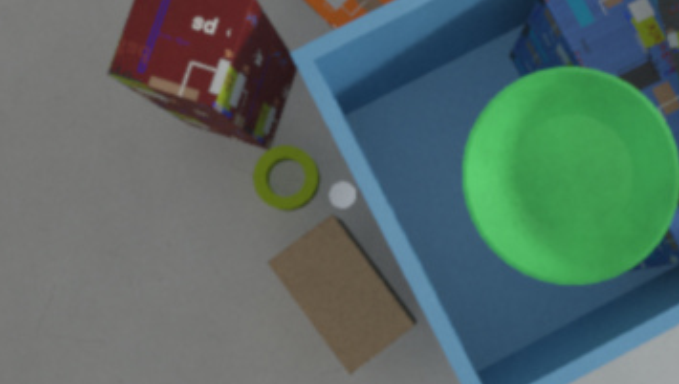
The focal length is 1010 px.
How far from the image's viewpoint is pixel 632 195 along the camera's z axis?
649mm

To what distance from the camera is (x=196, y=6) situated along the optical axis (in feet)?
2.14

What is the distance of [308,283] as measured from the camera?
752 mm

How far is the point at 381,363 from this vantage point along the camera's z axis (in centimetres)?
82.8

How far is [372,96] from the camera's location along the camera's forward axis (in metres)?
0.82

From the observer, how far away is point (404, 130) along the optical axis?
2.755ft

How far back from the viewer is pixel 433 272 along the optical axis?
0.83 metres

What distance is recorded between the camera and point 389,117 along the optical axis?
84.2 centimetres

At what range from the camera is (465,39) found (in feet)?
2.57
